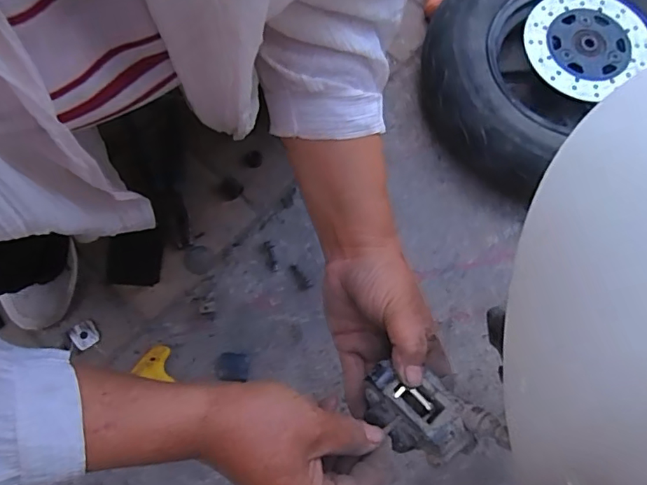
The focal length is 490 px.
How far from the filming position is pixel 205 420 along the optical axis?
27.4 centimetres

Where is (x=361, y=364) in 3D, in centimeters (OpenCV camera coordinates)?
(2.8, 9.6, 38.9)

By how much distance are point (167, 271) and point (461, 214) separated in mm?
388

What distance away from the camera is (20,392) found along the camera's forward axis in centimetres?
23.9

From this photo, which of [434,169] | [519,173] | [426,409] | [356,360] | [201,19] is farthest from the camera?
[434,169]

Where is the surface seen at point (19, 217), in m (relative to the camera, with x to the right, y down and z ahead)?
(-0.165, -0.014, 0.252)

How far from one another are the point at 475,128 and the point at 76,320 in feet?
1.762

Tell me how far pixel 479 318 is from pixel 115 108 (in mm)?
496

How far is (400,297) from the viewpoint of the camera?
14.02 inches

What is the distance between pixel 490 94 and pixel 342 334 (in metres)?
0.388

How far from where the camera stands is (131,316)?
1.939 feet

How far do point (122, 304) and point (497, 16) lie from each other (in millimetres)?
608

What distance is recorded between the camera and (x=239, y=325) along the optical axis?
592mm

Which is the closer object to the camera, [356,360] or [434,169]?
[356,360]

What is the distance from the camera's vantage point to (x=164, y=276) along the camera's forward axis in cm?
60.4

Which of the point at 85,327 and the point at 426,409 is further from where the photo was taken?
the point at 85,327

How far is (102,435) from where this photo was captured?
0.248 m

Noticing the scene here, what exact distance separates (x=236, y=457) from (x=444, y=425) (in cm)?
14.2

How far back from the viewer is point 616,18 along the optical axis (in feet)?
2.183

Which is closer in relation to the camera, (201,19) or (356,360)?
(201,19)

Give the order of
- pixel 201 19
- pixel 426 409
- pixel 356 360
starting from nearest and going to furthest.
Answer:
pixel 201 19 < pixel 426 409 < pixel 356 360

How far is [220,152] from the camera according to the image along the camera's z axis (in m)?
0.654

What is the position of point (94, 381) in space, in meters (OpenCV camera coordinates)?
(-0.129, 0.078, 0.262)
